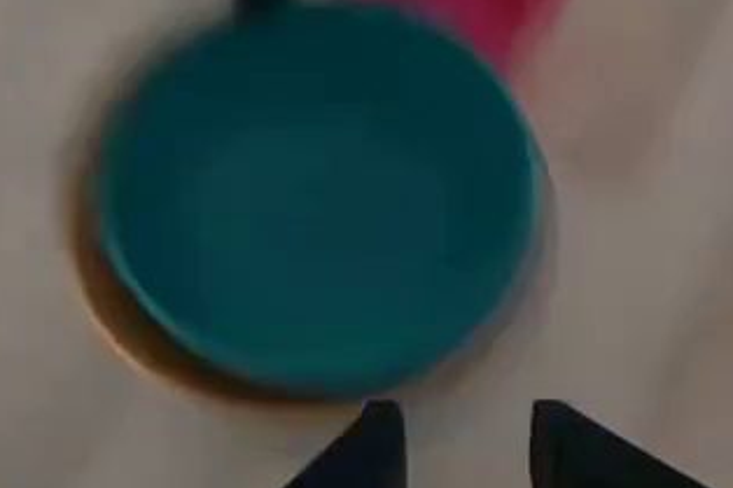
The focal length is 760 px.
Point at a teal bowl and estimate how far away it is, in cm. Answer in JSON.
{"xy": [318, 178], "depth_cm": 31.1}
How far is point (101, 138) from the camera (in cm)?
25.5
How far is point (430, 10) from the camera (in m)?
0.40
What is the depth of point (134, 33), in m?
0.39
